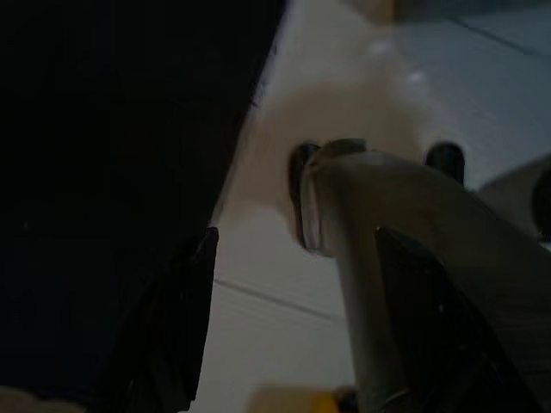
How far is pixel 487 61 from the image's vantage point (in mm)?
557

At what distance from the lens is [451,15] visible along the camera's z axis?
550 mm

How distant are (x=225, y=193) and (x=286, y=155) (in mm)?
115

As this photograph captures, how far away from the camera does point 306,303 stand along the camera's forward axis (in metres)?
0.620

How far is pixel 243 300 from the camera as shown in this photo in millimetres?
611

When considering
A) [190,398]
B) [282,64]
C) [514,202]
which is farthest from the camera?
[282,64]

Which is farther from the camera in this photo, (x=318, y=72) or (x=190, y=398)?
(x=318, y=72)

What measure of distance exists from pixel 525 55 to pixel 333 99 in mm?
329

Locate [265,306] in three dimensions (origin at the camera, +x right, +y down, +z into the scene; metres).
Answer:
(-0.018, 0.178, 0.617)

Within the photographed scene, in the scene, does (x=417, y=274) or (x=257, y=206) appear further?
(x=257, y=206)

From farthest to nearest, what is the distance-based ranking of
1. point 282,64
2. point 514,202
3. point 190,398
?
1. point 282,64
2. point 514,202
3. point 190,398

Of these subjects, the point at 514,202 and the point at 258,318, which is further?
the point at 258,318

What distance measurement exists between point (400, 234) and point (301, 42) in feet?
1.644

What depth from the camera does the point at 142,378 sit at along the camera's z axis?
6.2cm

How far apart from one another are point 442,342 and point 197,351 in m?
0.058

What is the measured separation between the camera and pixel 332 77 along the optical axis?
1.771 ft

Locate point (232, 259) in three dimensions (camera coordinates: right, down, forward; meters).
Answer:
(-0.075, 0.090, 0.592)

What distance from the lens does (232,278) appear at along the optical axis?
60.0cm

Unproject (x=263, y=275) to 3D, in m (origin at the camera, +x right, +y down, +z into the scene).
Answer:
(-0.022, 0.120, 0.603)

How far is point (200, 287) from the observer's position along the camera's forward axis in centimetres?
9.1

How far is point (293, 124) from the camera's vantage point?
0.551 m

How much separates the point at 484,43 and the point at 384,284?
619mm
